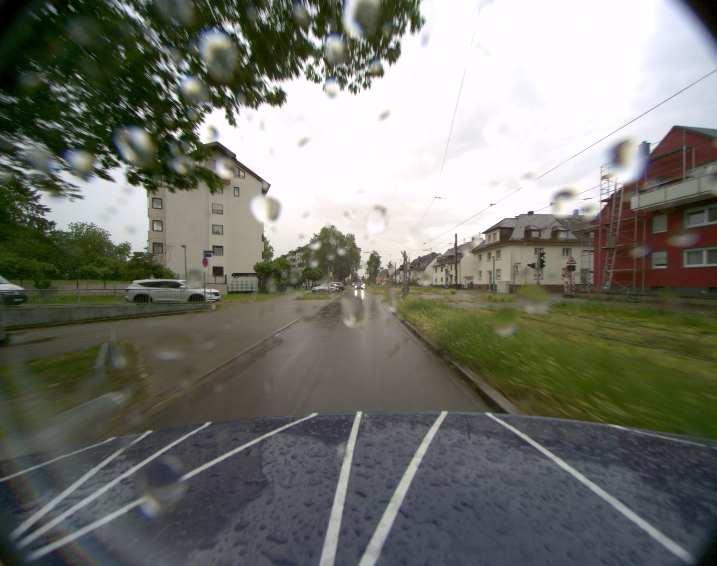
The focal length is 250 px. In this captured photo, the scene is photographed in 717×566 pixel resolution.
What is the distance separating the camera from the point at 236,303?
19.7 metres

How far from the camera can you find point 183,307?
13661 mm

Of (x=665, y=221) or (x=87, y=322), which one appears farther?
(x=665, y=221)

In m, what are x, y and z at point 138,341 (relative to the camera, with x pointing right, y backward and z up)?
(-6.43, -7.32, -1.62)

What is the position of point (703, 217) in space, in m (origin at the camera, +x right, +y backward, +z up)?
(22.54, -16.51, 4.46)

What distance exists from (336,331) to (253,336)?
2.70 m

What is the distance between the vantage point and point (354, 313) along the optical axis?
13.8 meters

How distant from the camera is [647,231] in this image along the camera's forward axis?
1939 cm

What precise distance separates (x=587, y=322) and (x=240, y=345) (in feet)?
45.0

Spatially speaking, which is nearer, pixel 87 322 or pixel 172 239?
pixel 87 322

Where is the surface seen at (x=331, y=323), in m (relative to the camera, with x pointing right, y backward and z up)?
(-1.18, -10.50, -1.55)

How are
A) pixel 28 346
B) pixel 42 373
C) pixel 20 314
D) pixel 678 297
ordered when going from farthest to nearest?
pixel 678 297, pixel 20 314, pixel 28 346, pixel 42 373

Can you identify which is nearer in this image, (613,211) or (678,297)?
(678,297)

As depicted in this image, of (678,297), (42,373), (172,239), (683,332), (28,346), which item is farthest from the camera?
(172,239)

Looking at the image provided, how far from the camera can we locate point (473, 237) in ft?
196

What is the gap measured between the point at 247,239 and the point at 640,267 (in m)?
40.9

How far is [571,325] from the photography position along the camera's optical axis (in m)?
9.56

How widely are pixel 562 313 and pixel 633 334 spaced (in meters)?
4.61

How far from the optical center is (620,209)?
21.3m

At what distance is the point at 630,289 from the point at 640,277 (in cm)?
126

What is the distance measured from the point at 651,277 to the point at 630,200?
6.35 metres

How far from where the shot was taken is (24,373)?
15.0 feet

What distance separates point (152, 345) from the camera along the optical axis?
685 cm
